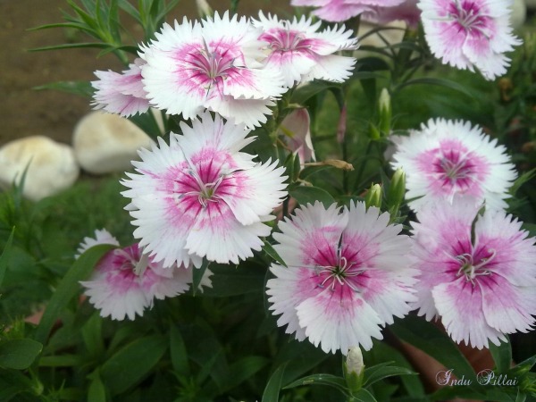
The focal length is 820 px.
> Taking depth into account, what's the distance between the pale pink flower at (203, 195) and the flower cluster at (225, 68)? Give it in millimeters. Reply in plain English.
distance from the pale pink flower at (203, 195) to the flower cluster at (225, 68) is roughly 32 mm
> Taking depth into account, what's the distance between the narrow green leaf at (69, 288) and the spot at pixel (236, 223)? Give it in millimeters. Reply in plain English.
distance from the narrow green leaf at (69, 288) to the spot at pixel (236, 223) is roughly 67 mm
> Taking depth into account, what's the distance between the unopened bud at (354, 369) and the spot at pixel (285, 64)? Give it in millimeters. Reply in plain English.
distance from the unopened bud at (354, 369) to the spot at pixel (285, 64) is roughly 77 mm
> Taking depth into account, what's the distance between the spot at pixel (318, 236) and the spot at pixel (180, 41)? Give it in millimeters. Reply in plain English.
distance from the spot at pixel (318, 236) to the spot at pixel (180, 41) is roughly 62 mm
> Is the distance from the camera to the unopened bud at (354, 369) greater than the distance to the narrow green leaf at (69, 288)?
no
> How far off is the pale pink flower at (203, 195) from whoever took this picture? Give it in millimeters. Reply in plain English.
In camera coordinates, the pale pink flower at (203, 195) has a depth of 193 mm.
